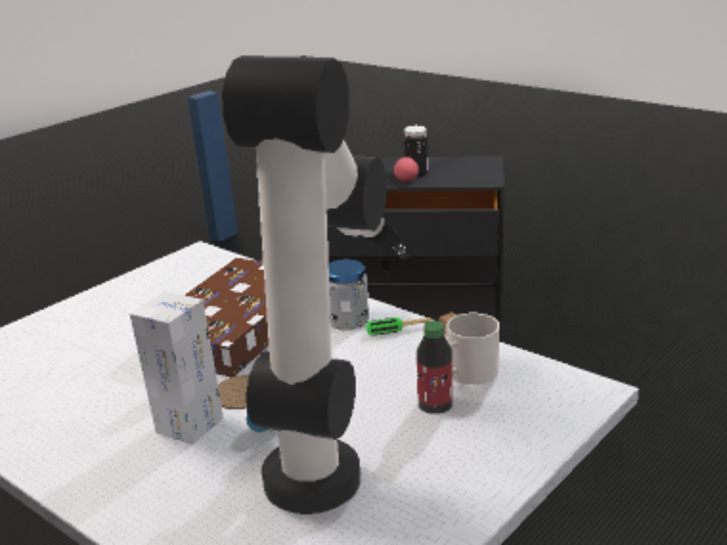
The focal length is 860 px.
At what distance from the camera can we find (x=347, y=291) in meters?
1.50

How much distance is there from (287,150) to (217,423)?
0.52 meters

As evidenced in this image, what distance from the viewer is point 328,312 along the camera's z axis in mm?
1048

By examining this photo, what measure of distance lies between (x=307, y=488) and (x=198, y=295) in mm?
571

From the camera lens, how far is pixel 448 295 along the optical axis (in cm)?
248.0

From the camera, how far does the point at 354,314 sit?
1.52m

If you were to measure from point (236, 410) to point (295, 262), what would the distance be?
41.5cm

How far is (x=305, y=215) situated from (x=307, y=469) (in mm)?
336

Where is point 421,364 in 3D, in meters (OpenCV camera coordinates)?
(0.085, 0.135, 1.257)

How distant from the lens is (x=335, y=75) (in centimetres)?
96.1

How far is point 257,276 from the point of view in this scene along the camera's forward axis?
1.62m

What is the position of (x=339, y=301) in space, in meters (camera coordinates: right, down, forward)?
(-0.042, 0.051, 1.508)

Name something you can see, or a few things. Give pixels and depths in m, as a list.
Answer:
- box [176, 366]: 1.194 m
- bottle [435, 370]: 1.251 m
- jar [349, 295]: 1.502 m

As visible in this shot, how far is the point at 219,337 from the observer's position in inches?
55.73

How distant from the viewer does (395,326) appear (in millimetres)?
1505
